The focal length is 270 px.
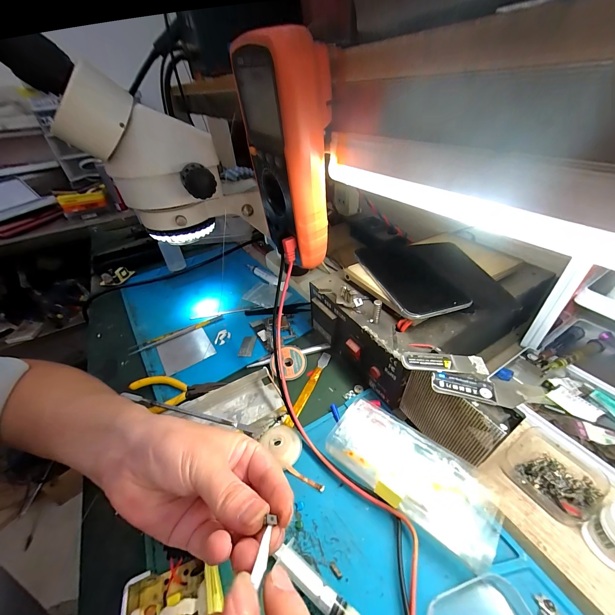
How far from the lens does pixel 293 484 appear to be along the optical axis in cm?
24.5

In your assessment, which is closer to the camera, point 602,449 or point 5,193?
point 602,449

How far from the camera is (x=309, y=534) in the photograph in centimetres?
21.8

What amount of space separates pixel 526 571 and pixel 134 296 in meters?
0.589

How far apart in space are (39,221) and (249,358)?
78.3 centimetres

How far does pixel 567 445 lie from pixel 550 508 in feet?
0.209

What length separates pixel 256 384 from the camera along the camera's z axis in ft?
1.099

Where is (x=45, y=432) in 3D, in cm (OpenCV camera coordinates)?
(-22.9, 10.9, 23.7)

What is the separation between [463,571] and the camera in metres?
0.194

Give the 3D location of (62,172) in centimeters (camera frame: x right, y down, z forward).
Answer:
(-81.3, -44.8, 90.0)

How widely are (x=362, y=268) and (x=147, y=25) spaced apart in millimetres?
748

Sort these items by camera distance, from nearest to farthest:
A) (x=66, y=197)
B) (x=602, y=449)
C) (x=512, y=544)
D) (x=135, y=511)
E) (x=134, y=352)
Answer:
(x=135, y=511) < (x=512, y=544) < (x=602, y=449) < (x=134, y=352) < (x=66, y=197)

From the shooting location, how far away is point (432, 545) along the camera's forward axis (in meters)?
0.207

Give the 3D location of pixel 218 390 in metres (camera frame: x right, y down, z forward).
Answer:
(-0.102, 0.095, 0.312)

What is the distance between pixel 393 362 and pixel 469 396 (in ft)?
0.217

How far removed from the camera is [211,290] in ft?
1.642

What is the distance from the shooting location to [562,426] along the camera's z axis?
0.272m

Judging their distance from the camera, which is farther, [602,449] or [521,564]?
[602,449]

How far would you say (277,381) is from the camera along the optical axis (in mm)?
334

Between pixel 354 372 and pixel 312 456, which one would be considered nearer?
pixel 312 456

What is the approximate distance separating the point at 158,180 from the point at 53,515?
1.210 meters

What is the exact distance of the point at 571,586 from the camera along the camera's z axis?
0.190 meters

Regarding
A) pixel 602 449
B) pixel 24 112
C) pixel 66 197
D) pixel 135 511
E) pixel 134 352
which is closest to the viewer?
pixel 135 511
